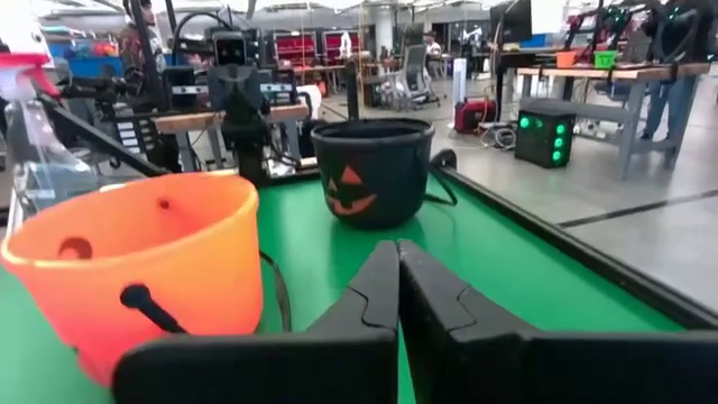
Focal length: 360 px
- the surface at (665, 134) camera distance: 3.38 metres
- range to the surface at (622, 143): 3.19 metres
- depth to the surface at (269, 175): 0.75 metres
